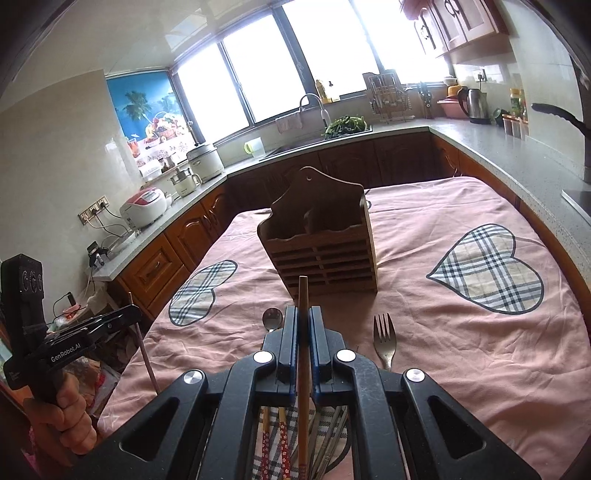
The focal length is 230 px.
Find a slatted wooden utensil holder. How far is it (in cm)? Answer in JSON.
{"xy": [317, 232], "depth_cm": 28.7}
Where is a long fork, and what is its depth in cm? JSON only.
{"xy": [384, 335], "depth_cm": 25.7}
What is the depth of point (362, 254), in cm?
29.1
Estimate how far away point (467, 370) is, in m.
0.171
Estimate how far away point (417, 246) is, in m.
0.366
